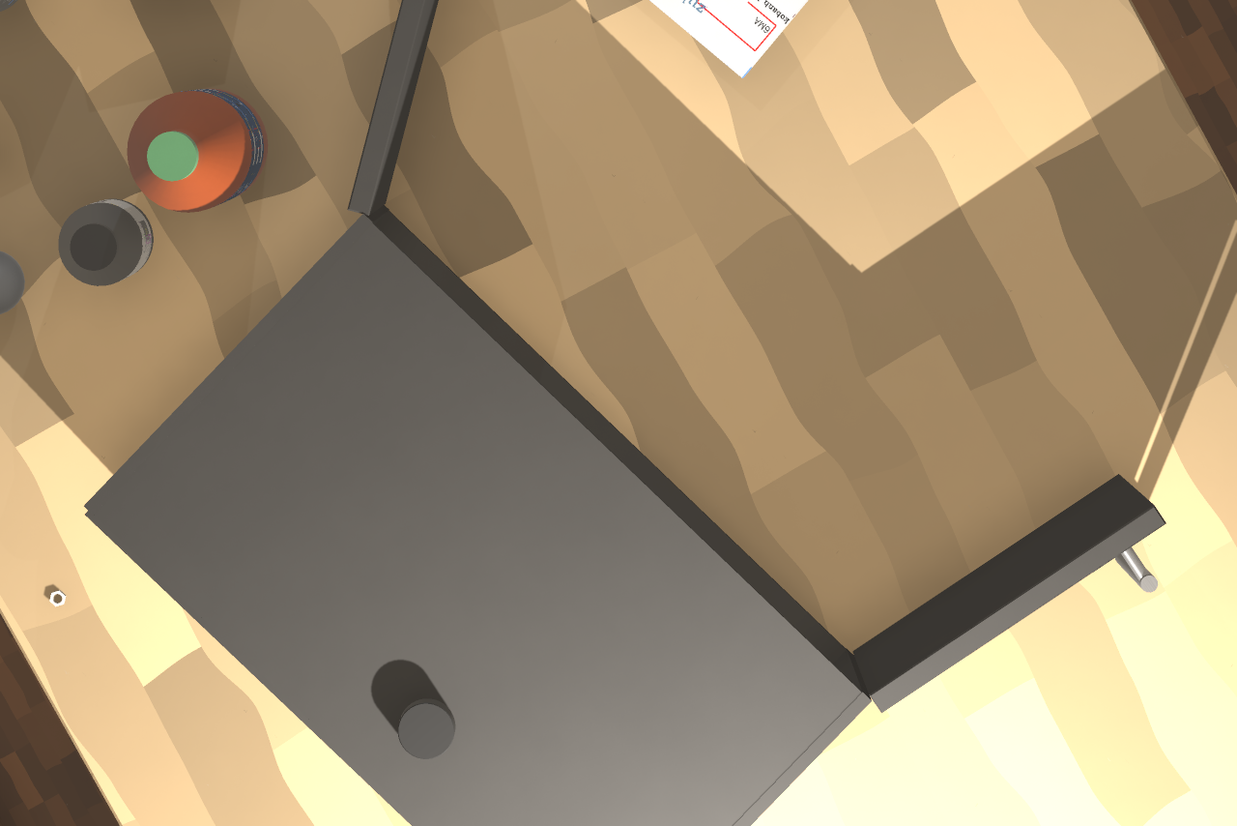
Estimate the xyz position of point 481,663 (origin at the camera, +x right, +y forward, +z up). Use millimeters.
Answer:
(-85, 3225, -156)

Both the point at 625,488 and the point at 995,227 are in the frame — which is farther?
the point at 995,227

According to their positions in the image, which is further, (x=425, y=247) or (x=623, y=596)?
(x=425, y=247)

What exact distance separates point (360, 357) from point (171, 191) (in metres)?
0.157

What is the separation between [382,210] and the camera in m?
3.372

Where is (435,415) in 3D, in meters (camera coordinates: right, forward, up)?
(-0.114, 3.214, -0.002)

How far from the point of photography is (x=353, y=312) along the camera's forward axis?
3209 mm

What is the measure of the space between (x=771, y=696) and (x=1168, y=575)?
361mm

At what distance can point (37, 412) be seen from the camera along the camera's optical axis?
344.6 centimetres

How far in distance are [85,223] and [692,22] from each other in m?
0.421

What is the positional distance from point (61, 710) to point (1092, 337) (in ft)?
2.403

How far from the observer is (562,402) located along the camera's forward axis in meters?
3.438

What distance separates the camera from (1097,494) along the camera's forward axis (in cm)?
341.8

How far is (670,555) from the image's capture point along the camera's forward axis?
126.78 inches

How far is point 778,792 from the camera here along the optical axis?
3231 millimetres

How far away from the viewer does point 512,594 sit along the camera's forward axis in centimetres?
322.2
